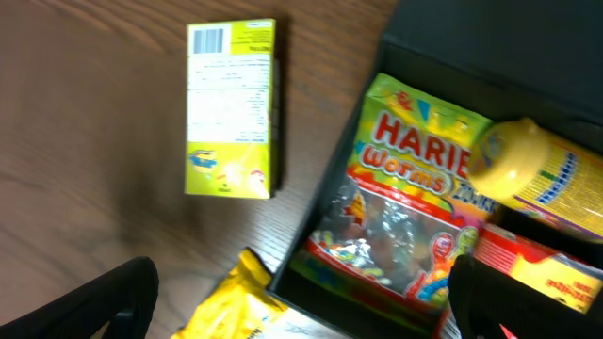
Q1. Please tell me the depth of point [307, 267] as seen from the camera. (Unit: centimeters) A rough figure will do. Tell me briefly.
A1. The depth of point [307, 267] is 24 centimetres.

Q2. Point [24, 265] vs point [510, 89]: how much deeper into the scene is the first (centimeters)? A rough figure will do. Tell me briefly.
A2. The depth gap between point [510, 89] and the farther point [24, 265] is 16 centimetres.

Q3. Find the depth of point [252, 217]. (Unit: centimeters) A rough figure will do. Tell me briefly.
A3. The camera sees point [252, 217] at a depth of 29 centimetres.

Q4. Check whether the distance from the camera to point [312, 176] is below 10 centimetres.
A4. no

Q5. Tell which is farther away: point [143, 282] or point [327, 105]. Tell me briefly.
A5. Seen from the camera, of point [143, 282] and point [327, 105] the further one is point [327, 105].

